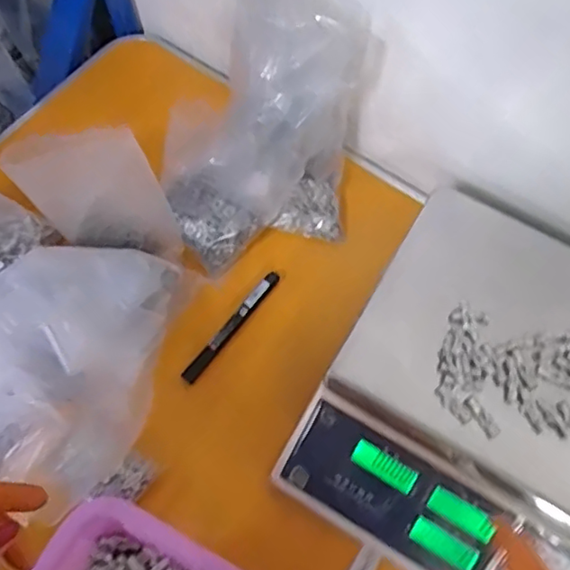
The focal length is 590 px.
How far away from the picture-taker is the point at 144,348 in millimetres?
557

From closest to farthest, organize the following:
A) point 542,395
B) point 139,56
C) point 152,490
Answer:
point 542,395, point 152,490, point 139,56

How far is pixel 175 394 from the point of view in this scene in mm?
591

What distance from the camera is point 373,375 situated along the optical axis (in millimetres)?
497

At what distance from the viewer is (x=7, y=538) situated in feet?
1.185

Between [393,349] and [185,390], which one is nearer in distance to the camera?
[393,349]

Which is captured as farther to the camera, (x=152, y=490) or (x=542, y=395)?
(x=152, y=490)

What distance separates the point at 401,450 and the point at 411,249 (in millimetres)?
174

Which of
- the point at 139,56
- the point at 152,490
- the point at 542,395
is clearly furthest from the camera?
the point at 139,56

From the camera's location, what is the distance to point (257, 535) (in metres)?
0.574

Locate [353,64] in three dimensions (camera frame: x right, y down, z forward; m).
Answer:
(0.067, -0.216, 0.557)

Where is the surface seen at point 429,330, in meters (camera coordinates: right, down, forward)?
(0.125, 0.039, 0.503)

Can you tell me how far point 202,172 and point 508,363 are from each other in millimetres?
349

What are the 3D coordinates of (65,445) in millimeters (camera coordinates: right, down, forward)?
(-199, 145, 557)

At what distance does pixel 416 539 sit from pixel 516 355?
0.178m

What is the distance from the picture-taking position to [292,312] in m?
0.629

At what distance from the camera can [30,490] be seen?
1.284 ft

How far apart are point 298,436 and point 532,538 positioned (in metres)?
0.207

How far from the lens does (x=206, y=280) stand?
622 millimetres

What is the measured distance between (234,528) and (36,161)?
0.384m

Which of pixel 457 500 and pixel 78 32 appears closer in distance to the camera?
pixel 457 500

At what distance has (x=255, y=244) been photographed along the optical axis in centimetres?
64.5

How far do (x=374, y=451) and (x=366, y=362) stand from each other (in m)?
0.078
